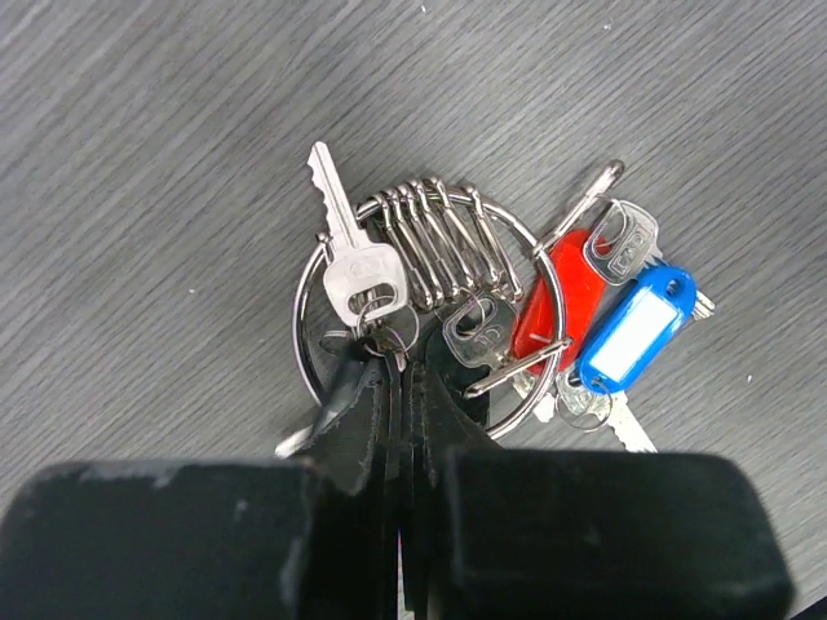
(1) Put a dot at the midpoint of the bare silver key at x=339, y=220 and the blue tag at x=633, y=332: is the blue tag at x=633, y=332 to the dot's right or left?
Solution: Right.
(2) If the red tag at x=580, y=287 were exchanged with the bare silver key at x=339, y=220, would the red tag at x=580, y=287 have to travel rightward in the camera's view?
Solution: No.
